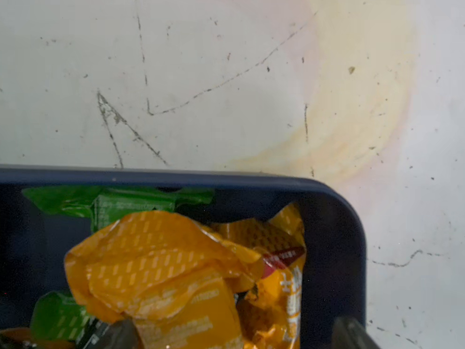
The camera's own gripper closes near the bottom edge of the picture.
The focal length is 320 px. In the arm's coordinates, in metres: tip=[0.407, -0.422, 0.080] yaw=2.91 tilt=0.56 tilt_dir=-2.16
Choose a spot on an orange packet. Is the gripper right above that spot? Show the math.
Orange packet: pixel (270, 304)
Spot straight below the gripper: (227, 320)
Error right in the image ≈ 0.023 m
Error up in the image ≈ -0.005 m (as if seen from straight overhead; perspective puts the point's pixel above the landing spot)
Image right, in the arm's axes = (cos(yaw), sin(yaw)) = (cos(2.91), sin(2.91)) = (-0.973, 0.230)
Image up, in the arm's axes = (-sin(yaw), cos(yaw)) = (-0.230, -0.973)
Move = error right × image right + error up × image up = 0.023 × (-0.973, 0.230) + (-0.005) × (-0.230, -0.973) = (-0.021, 0.010) m
Target = tip + move = (0.407, -0.422) + (-0.021, 0.010) = (0.386, -0.412) m
Length of the move = √((-0.021)² + 0.010²) = 0.023 m
Lined up (within 0.02 m)? 0.023 ≥ 0.02, so no
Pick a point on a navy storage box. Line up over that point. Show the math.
Navy storage box: pixel (339, 255)
Spot straight below the gripper: (227, 320)
Error right in the image ≈ 0.045 m
Error up in the image ≈ 0.017 m
Image right, in the arm's axes = (cos(yaw), sin(yaw)) = (cos(2.91), sin(2.91)) = (-0.973, 0.230)
Image up, in the arm's axes = (-sin(yaw), cos(yaw)) = (-0.230, -0.973)
Move = error right × image right + error up × image up = 0.045 × (-0.973, 0.230) + 0.017 × (-0.230, -0.973) = (-0.048, -0.006) m
Target = tip + move = (0.407, -0.422) + (-0.048, -0.006) = (0.359, -0.428) m
Length of the move = √((-0.048)² + (-0.006)²) = 0.048 m
Lined up before the move (within 0.02 m)? 0.048 ≥ 0.02, so no
